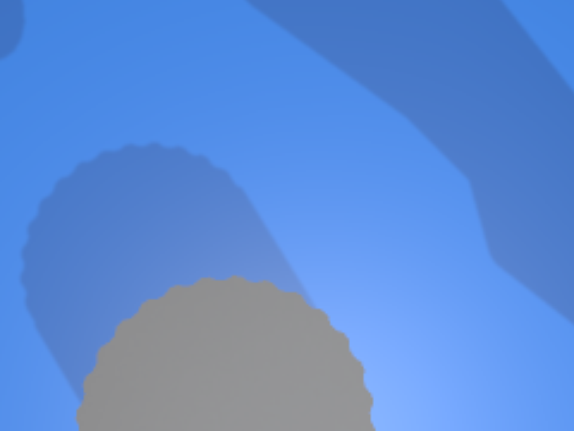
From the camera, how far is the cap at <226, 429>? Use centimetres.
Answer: 9.7 centimetres
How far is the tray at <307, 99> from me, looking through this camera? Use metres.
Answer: 0.129 metres
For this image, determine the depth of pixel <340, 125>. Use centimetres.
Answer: 12.8 centimetres
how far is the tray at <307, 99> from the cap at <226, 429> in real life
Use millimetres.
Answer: 54 millimetres
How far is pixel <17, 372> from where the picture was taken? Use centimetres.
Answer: 12.1 centimetres
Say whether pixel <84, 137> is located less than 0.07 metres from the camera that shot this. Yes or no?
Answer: No
